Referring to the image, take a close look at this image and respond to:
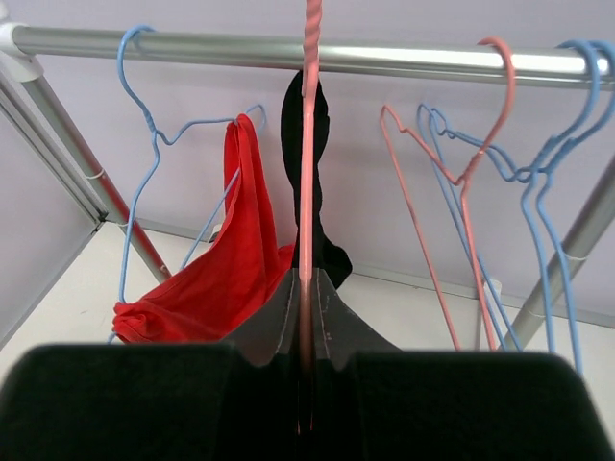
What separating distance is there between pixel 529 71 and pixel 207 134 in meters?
0.485

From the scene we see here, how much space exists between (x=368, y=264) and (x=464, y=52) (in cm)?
53.4

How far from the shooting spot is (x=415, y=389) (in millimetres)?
31

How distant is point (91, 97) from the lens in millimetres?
604

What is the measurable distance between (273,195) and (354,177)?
158 mm

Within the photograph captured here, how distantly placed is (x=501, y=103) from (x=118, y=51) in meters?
0.385

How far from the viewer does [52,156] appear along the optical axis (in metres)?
0.749

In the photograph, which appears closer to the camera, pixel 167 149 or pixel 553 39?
pixel 553 39

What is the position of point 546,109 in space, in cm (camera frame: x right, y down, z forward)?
(26.2, -13.8, 40.9)

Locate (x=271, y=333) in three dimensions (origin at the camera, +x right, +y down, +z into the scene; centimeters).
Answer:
(-0.8, 2.2, 8.5)

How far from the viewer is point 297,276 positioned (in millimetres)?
135

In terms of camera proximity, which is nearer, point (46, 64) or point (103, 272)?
point (46, 64)

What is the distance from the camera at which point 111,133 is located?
0.658m

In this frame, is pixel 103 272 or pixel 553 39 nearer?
pixel 553 39

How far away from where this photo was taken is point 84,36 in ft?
0.911

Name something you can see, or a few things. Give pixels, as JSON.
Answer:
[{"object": "blue hanger", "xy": [155, 157]}]

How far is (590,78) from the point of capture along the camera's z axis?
201mm

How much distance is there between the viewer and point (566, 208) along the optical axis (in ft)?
1.636
